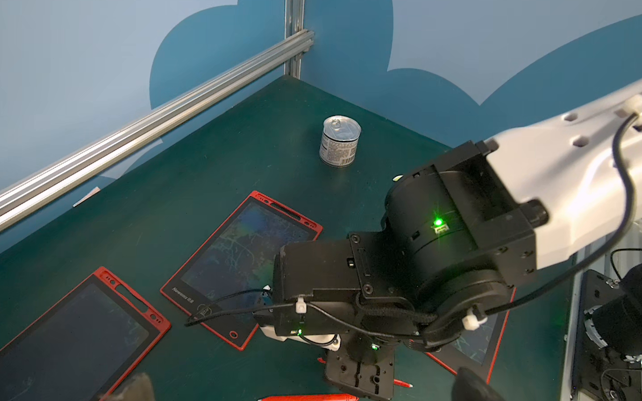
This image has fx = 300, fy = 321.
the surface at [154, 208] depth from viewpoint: 47.8cm.
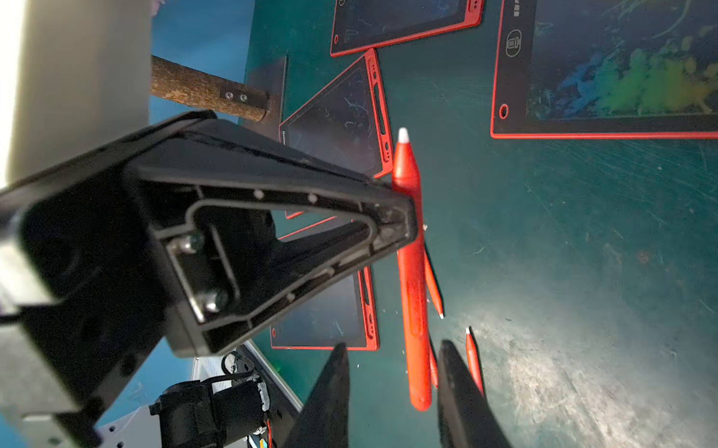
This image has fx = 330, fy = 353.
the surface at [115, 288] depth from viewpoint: 9.1cm.
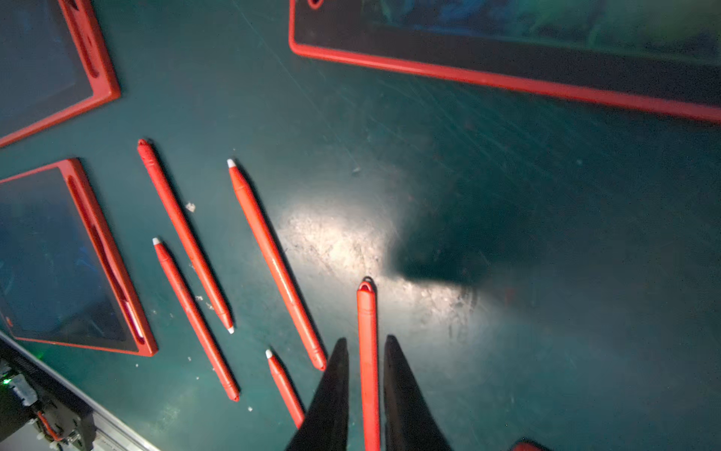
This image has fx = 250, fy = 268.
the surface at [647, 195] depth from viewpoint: 8.1cm.
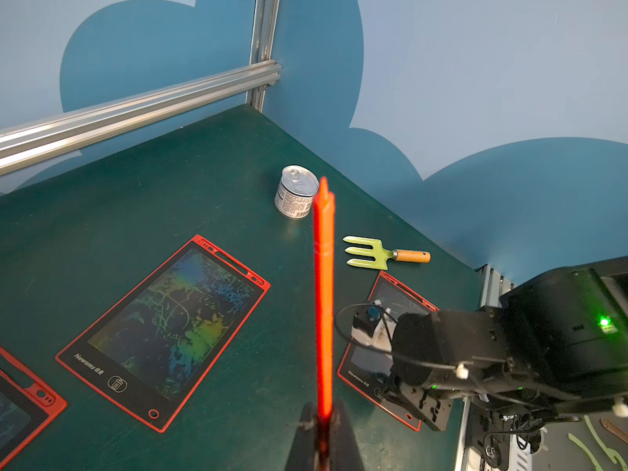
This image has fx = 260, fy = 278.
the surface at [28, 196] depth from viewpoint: 38.2cm.
